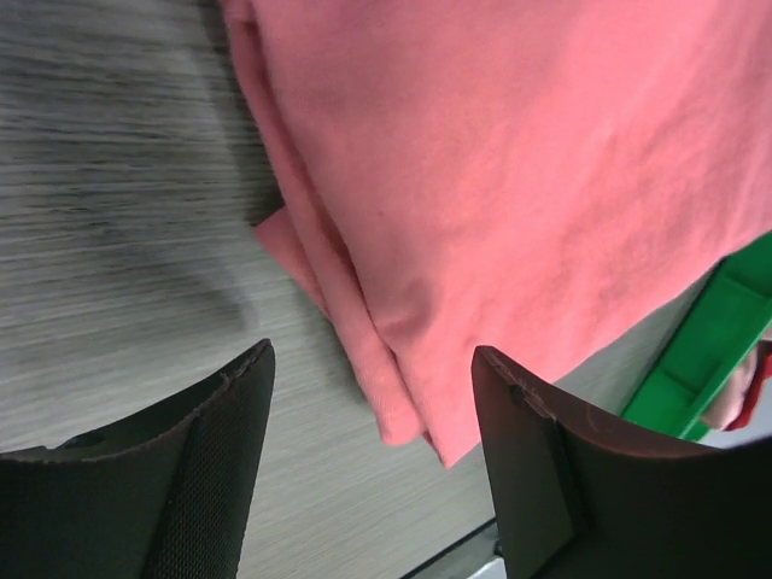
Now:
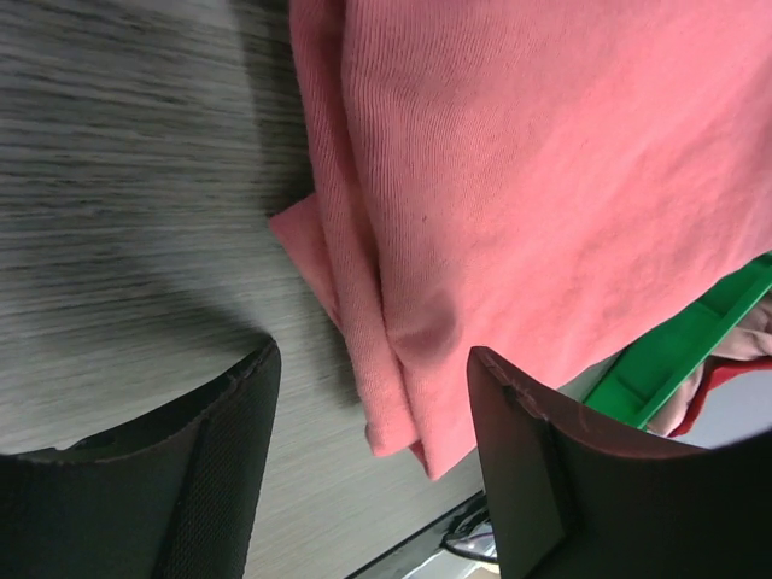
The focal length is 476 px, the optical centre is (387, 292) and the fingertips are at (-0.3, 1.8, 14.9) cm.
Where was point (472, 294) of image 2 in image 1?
[451, 283]
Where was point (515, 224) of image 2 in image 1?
[481, 214]
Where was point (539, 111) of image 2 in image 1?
[473, 109]
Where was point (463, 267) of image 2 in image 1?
[433, 256]
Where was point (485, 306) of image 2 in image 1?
[469, 295]
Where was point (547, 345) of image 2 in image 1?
[544, 330]
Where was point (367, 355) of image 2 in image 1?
[357, 345]
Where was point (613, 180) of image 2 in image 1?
[584, 166]
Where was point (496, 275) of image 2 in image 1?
[473, 263]
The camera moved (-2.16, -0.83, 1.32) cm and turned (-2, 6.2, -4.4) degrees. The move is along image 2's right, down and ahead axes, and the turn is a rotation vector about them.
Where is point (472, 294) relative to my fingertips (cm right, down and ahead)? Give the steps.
Same point in image 1: (451, 283)
Lens distortion: small
Corrected for the turn = (451, 283) rotated by (2, -6.2, 4.4) degrees = (400, 269)
Disparity in x = 400 - 472 = -72 px
Pixels from centre = 400 - 387 = 13 px
Depth = (focal length * move right - pixels from centre * move ahead) / disparity = (476 * (-2.16) - 13 * 1.32) / (-72) = (-1028.16 - 17.16) / (-72) = -1045.32 / (-72) = 14.5 cm
Right of the camera = (x - centre x) * depth / focal length = (472 - 387) * 14.5 / 476 = 2.6 cm
Down from the camera = (y - centre y) * depth / focal length = (294 - 292) * 14.5 / 476 = 0.1 cm
From the fingertips = (right, down, depth) - fingertips = (2.6, 0.1, 14.5) - (-0.3, 1.8, 14.9) = (2.9, -1.7, -0.4) cm
Between the fingers? maybe
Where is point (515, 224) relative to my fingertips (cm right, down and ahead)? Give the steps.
Same point in image 1: (481, 214)
Lens distortion: small
Corrected for the turn = (481, 214) rotated by (2, -6.2, 4.4) degrees = (435, 204)
Disparity in x = 435 - 515 = -80 px
Pixels from centre = 435 - 387 = 48 px
Depth = (focal length * move right - pixels from centre * move ahead) / disparity = (476 * (-2.16) - 48 * 1.32) / (-80) = (-1028.16 - 63.36) / (-80) = -1091.52 / (-80) = 13.6 cm
Right of the camera = (x - centre x) * depth / focal length = (515 - 387) * 13.6 / 476 = 3.7 cm
Down from the camera = (y - centre y) * depth / focal length = (224 - 292) * 13.6 / 476 = -1.9 cm
From the fingertips = (right, down, depth) - fingertips = (3.7, -1.9, 13.6) - (-0.3, 1.8, 14.9) = (4.0, -3.7, -1.3) cm
Between the fingers? no
